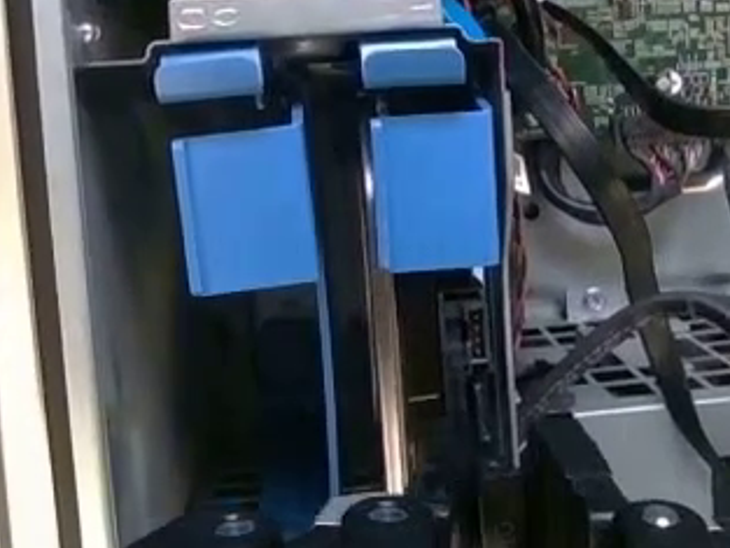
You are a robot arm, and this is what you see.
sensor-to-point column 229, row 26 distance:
14.7 centimetres
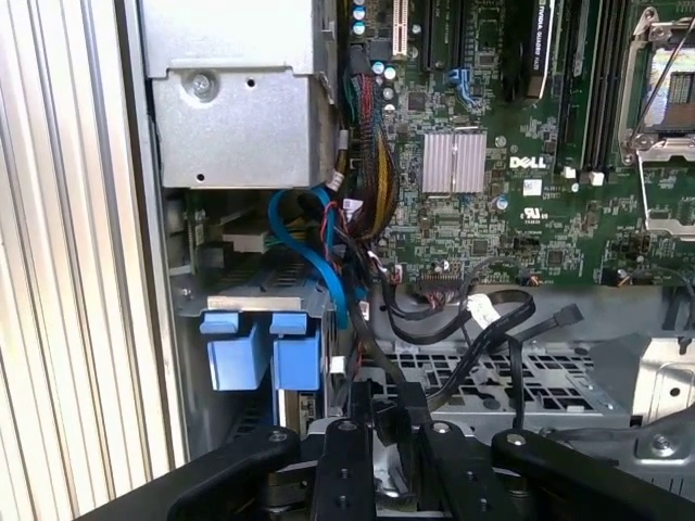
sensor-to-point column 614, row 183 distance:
31.0 centimetres
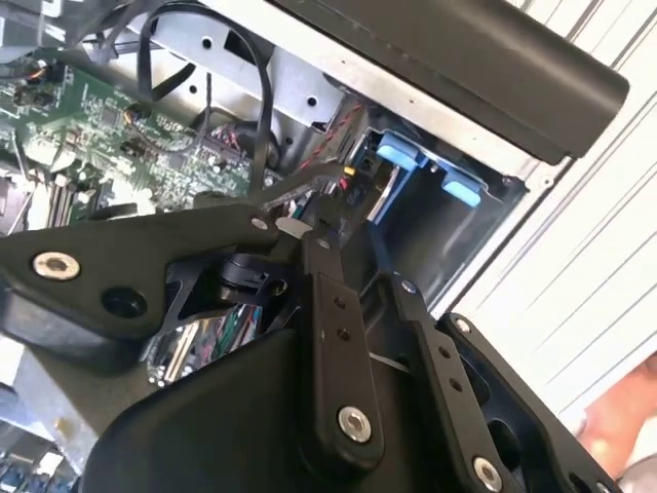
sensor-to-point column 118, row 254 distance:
7.6 centimetres
